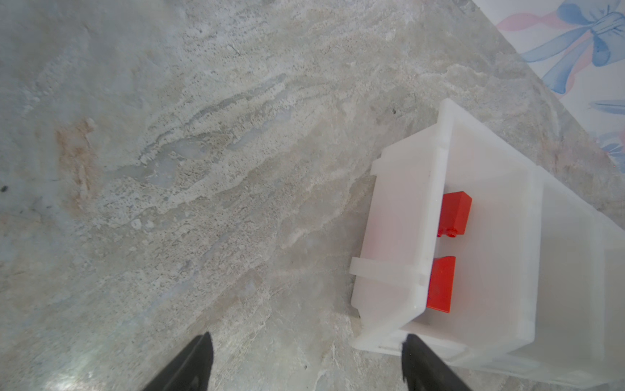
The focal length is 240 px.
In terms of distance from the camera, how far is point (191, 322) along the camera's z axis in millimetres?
164

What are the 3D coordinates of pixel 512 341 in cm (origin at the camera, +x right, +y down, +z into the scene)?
(15.6, 10.7, 18.8)

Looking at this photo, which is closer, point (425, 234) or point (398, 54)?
point (425, 234)

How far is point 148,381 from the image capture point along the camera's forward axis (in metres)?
0.15

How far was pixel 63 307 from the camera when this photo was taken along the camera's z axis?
13.8 cm

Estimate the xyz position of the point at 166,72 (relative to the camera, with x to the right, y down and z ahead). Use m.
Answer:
(-0.106, -0.083, 0.179)

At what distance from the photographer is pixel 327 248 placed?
215 mm

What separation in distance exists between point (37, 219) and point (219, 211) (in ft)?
0.33

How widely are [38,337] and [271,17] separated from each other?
0.27 m

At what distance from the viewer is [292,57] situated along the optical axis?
0.23 metres

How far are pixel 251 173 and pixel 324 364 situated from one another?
16.0 centimetres

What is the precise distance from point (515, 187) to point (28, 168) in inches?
14.04

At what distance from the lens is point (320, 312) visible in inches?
8.06

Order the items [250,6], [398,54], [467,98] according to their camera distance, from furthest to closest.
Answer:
1. [467,98]
2. [398,54]
3. [250,6]

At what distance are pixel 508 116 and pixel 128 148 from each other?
1.520 feet

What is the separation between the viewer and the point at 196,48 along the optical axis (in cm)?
19.0

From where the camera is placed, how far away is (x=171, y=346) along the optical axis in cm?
15.7

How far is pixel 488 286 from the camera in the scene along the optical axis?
0.695 ft

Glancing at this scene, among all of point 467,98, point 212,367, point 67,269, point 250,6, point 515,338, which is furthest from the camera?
point 467,98

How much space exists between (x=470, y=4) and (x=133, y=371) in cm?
52.8

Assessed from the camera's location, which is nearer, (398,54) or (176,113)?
(176,113)

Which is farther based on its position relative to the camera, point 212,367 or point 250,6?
point 250,6

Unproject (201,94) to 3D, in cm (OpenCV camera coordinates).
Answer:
(-8.5, -7.1, 18.7)
